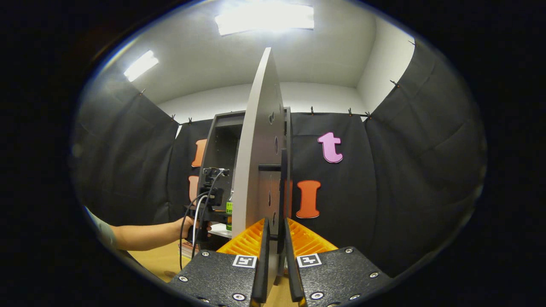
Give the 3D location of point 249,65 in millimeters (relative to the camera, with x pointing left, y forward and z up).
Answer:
(381, 1652, 1614)

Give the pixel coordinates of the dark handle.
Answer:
(282, 192)

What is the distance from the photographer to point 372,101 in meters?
1.427

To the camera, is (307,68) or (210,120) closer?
(210,120)

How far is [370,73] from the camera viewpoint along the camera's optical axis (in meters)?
1.226

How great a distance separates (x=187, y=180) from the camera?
3.352ft

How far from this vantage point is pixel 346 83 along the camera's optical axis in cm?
180.3

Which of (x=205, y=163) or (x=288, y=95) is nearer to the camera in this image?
(x=205, y=163)

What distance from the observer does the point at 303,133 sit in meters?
1.066

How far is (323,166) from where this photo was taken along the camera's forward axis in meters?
0.929

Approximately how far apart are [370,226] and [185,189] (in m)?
1.499

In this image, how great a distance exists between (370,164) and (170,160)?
69.68 inches

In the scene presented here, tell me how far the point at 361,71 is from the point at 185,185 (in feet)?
9.382

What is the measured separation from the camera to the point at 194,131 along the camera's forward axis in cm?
122.8

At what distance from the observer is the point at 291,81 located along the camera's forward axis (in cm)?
199.1

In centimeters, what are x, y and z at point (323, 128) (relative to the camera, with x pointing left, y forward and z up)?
(-40.7, 105.3, 26.5)

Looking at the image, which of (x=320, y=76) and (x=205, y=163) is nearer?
(x=205, y=163)

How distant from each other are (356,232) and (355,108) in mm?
1860
